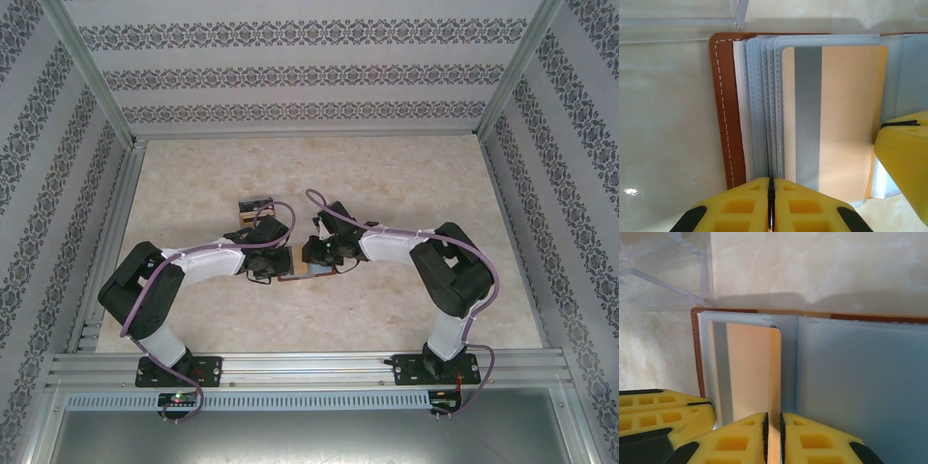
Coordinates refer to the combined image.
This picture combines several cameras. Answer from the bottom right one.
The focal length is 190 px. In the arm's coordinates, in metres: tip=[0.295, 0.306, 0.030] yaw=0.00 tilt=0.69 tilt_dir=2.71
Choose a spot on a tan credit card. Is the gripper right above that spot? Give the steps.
Tan credit card: at (747, 372)
Spot straight below the gripper: (774, 421)
Gap right in the picture ≈ -0.018 m
Gap up in the picture ≈ 0.022 m
Picture right, in the arm's axes = (cos(yaw), sin(yaw)) = (cos(0.00), sin(0.00)) = (1.000, 0.000)
Picture up, in the arm's axes = (-sin(yaw), cos(yaw)) = (0.000, 1.000)
Move = gap right × picture right + gap up × picture up = -0.018 × (1.000, 0.000) + 0.022 × (0.000, 1.000) = (-0.018, 0.022) m
Goal = tip + move = (0.295, 0.306) + (-0.018, 0.022) = (0.277, 0.328) m
Distance to move = √((-0.018)² + 0.022²) = 0.028 m
Lined up (within 0.02 m)? 0.028 ≥ 0.02, so no
